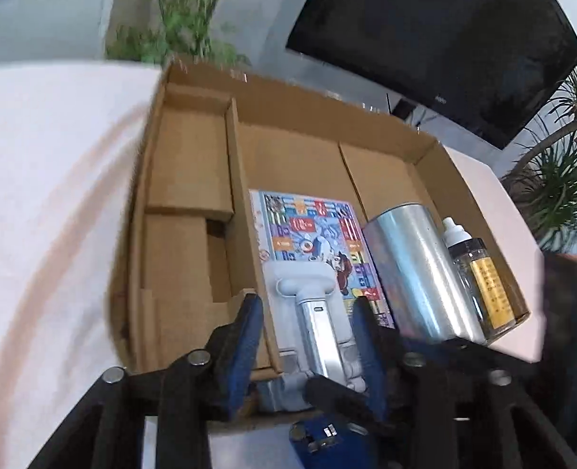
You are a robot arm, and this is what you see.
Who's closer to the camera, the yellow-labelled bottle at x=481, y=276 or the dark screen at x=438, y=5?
yellow-labelled bottle
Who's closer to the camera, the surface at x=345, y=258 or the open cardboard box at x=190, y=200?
open cardboard box at x=190, y=200
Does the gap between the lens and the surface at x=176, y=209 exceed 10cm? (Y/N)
Y
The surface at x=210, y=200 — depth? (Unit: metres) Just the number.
0.222
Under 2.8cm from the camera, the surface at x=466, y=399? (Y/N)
N
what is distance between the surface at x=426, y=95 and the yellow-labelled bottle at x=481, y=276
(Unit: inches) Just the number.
31.7
